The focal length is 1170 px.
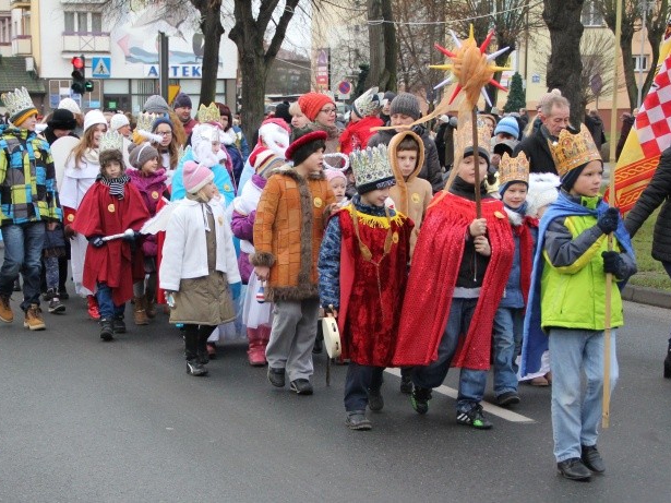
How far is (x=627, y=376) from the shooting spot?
8.84 m

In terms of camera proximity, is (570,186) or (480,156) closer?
(570,186)

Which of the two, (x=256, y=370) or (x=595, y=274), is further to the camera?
(x=256, y=370)

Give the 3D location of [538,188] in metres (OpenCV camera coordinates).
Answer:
(1.45, -0.45, 8.41)

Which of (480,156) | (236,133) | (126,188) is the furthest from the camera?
(236,133)

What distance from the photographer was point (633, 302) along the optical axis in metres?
12.8

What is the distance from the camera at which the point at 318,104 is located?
10265 millimetres

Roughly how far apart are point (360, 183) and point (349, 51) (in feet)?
179

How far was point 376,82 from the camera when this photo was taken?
2117cm

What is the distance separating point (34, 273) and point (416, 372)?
503 cm

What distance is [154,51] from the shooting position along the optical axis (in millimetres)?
71235

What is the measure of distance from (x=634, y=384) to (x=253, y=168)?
11.4 feet

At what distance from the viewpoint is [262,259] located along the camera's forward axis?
8296 millimetres

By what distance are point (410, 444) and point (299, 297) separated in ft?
5.74

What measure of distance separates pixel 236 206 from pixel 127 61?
64491 mm

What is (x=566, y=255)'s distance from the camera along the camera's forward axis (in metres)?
6.05

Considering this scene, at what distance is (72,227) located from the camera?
11153mm

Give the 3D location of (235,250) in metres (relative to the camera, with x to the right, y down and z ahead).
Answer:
(-0.82, -0.01, 9.61)

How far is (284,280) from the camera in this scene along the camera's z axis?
8374 mm

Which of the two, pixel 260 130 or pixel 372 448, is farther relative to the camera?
pixel 260 130

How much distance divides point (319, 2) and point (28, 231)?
23155mm

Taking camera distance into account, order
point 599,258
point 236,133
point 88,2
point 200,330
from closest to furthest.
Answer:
point 599,258 → point 200,330 → point 236,133 → point 88,2

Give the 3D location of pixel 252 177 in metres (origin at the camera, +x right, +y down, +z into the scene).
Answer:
(-0.66, -0.59, 9.35)
